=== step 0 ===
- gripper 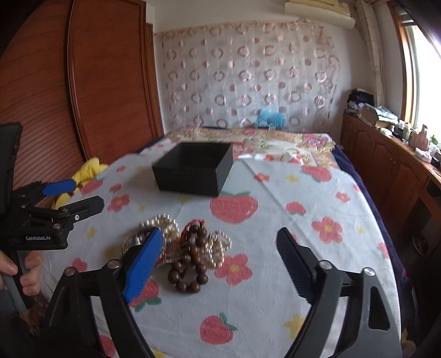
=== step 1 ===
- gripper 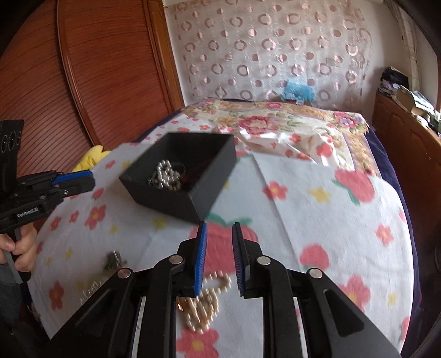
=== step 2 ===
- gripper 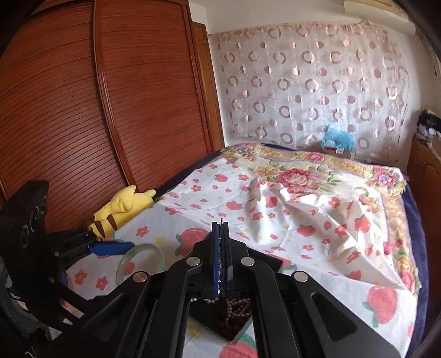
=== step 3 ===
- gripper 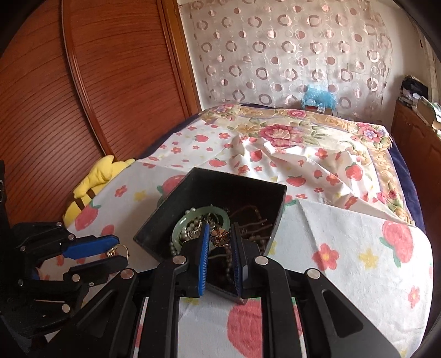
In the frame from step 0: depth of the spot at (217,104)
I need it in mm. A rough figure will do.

The spot at (217,104) sits about 2000 millimetres away.

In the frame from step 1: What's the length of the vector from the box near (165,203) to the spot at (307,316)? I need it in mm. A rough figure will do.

Looks like 183 millimetres.

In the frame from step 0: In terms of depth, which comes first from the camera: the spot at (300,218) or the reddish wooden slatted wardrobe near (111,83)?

The spot at (300,218) is nearer the lens.

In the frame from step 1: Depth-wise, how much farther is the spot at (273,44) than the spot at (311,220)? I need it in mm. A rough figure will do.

Just about 1089 millimetres.

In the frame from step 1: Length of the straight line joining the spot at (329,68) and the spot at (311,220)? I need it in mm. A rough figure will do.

Looks like 1937 millimetres.

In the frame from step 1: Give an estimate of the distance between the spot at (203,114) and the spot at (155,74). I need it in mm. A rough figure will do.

It's about 508 millimetres.

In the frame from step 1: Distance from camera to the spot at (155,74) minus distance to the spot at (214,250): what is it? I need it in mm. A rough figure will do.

About 823 millimetres further away.

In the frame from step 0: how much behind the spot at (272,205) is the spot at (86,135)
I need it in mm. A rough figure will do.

Roughly 440 millimetres farther from the camera.

